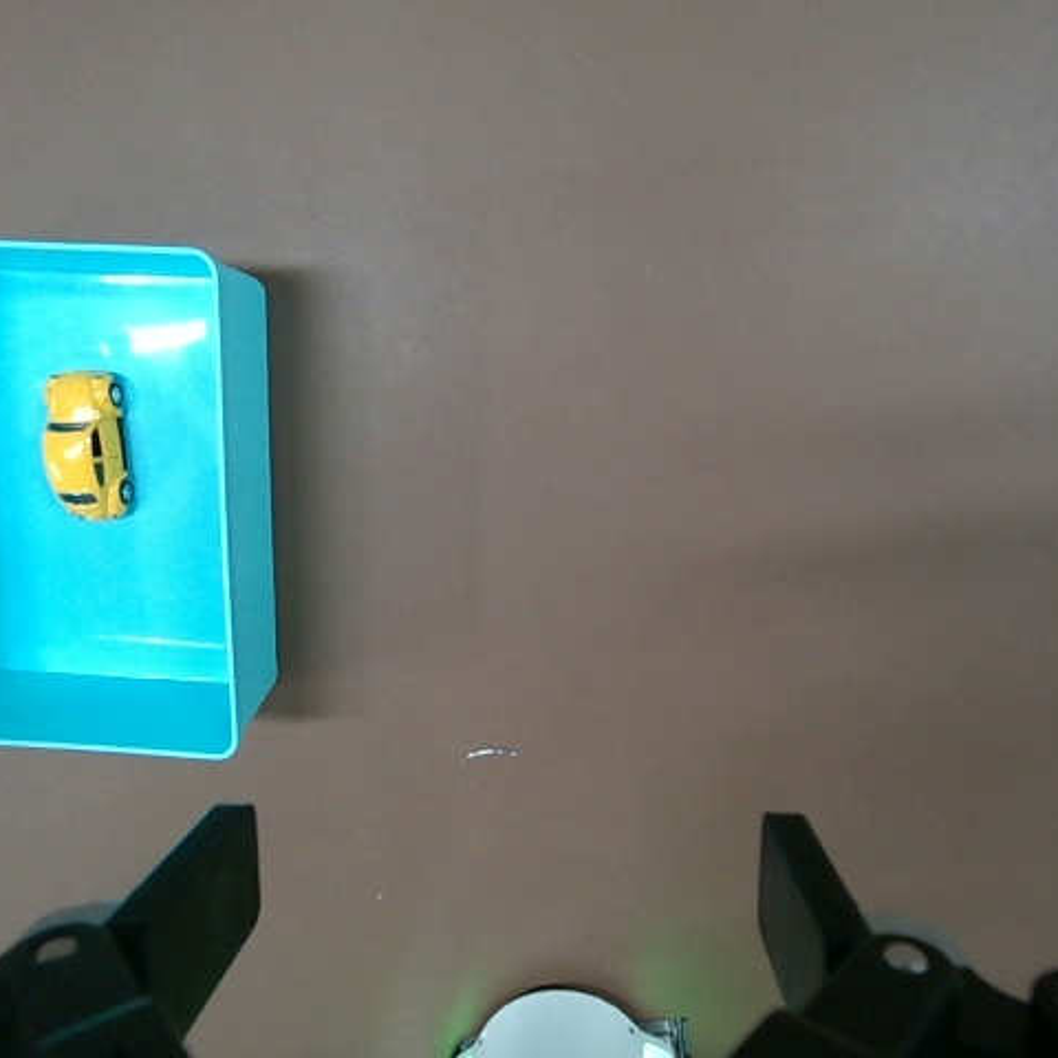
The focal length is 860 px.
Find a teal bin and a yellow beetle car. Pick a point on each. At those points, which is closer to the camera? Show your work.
Teal bin: at (40, 627), depth ~ 64.8 cm
Yellow beetle car: at (84, 435), depth ~ 58.0 cm
Depths: 58.0 < 64.8
Closer: yellow beetle car
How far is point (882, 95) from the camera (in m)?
0.54
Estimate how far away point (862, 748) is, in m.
0.65
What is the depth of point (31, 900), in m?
0.70
